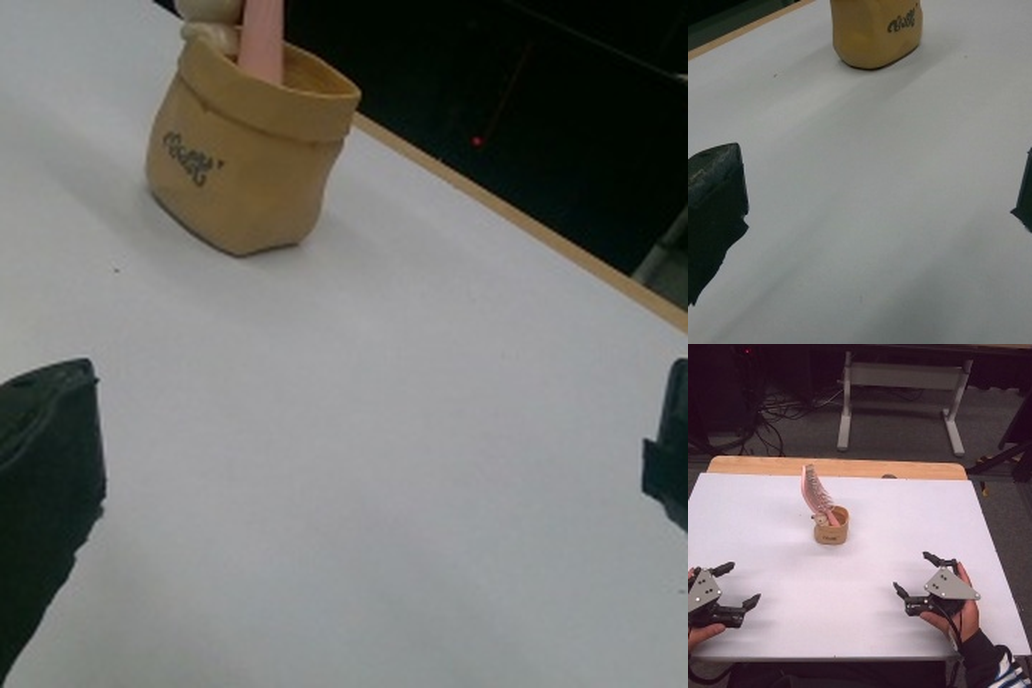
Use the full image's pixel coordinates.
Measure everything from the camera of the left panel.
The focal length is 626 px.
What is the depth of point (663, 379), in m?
0.321
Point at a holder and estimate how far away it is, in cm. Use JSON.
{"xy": [250, 144], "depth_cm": 24.8}
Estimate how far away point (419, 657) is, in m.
0.153
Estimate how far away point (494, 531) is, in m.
0.197
